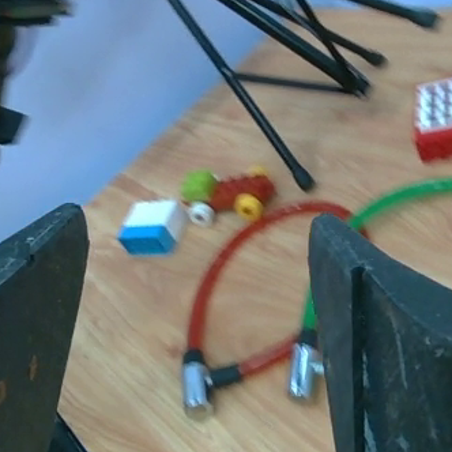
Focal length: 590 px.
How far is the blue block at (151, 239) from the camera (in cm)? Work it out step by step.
Actual span ≈ 6.7 cm
Edge pixels: (120, 241), (174, 239)
Span in the image = √((174 - 120)² + (241 - 239)²) = 54 px
Depth = focal length · actual span / span in the image = 590 · 6.7 / 54 = 73.2 cm
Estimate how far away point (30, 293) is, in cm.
10.3
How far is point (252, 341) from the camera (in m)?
0.529
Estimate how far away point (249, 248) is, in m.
0.626
